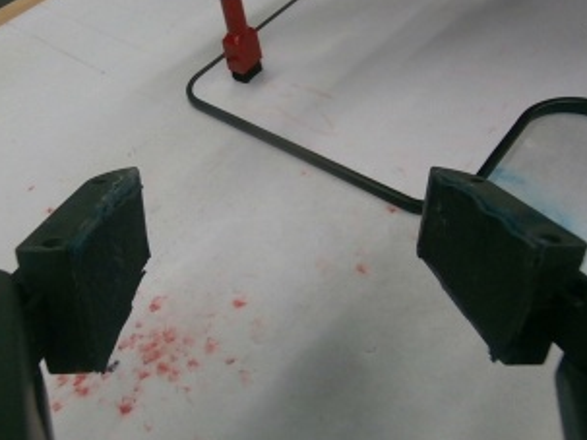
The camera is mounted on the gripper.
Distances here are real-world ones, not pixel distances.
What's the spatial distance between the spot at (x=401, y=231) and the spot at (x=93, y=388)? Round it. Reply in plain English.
roughly 12 centimetres
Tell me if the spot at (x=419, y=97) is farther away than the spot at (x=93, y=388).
Yes.
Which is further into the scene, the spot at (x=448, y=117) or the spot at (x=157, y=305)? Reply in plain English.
The farther one is the spot at (x=448, y=117).
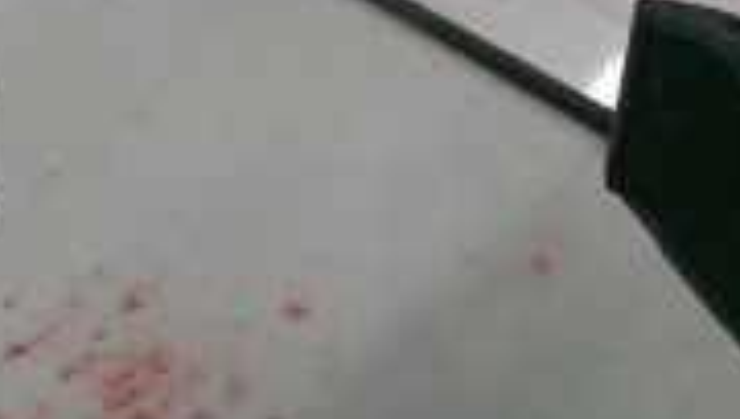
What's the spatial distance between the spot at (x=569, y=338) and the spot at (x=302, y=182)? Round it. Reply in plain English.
roughly 6 centimetres
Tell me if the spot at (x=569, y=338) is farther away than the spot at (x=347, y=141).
No.
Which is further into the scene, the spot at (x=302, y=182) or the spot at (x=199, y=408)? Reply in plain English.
The farther one is the spot at (x=302, y=182).
